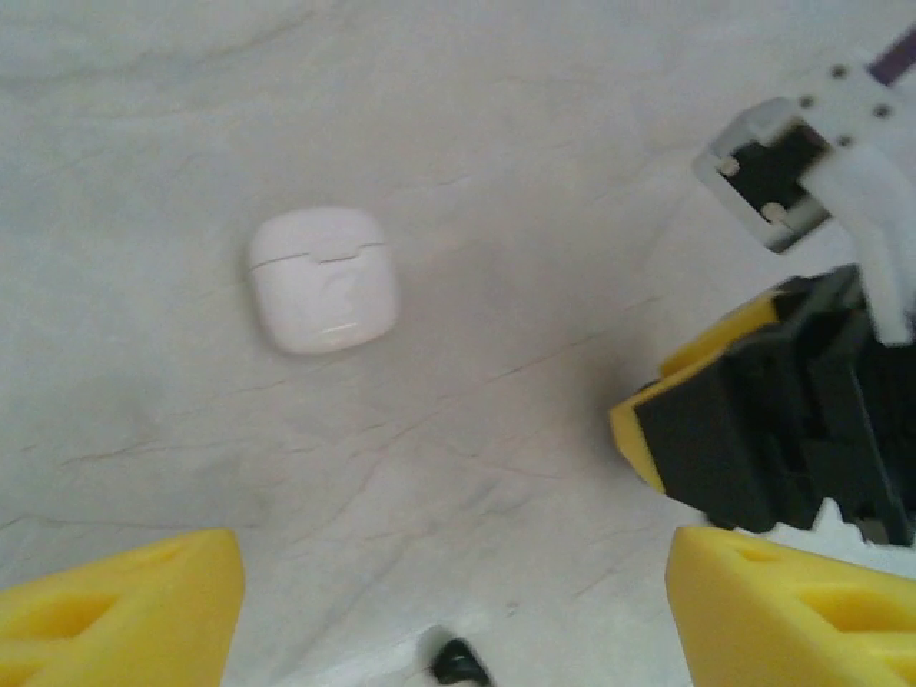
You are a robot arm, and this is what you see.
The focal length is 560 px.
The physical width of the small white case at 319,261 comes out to 4.3 cm.
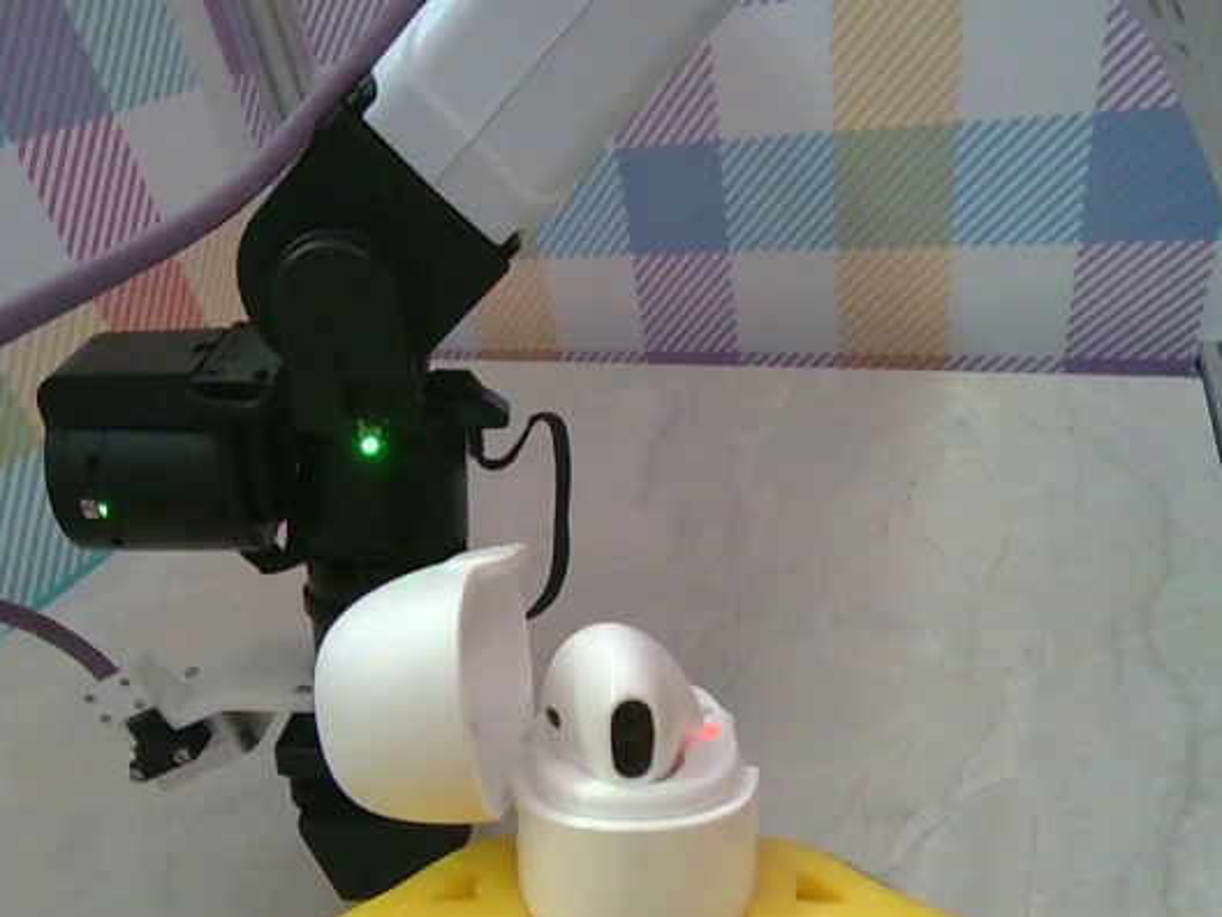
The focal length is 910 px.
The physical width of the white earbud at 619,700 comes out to 1.2 cm.
